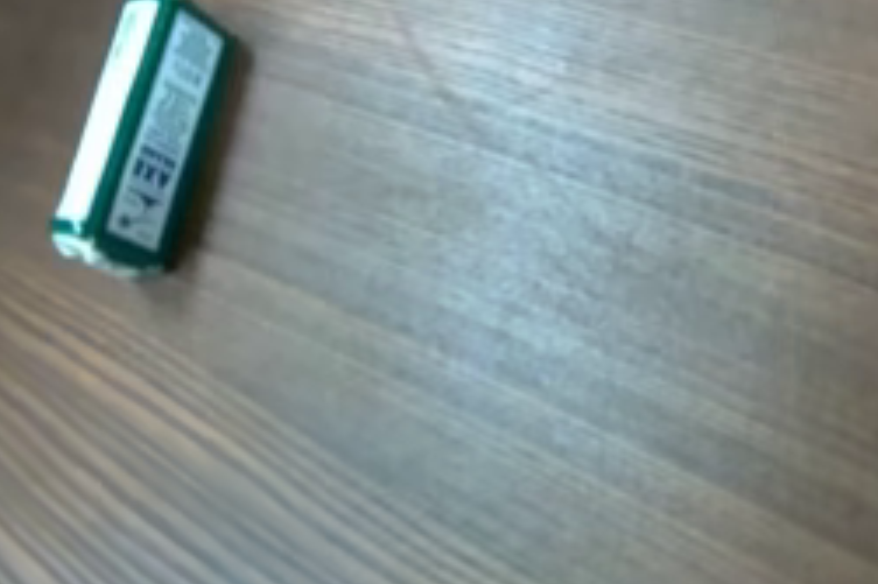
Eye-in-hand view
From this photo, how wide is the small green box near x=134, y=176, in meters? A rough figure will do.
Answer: About 0.04 meters across.
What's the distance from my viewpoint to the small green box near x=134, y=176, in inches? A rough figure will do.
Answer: That's 15 inches.
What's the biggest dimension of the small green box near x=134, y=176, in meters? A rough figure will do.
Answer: Around 0.10 meters long.
